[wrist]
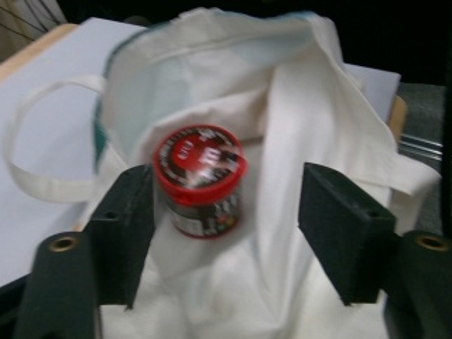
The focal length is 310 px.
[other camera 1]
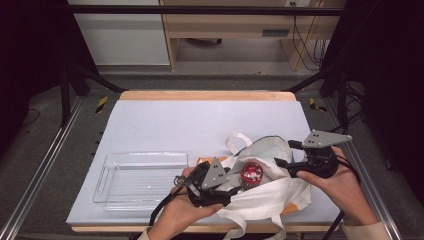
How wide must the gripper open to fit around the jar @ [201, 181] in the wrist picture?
0.063 m.
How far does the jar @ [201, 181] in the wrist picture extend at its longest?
0.091 m.
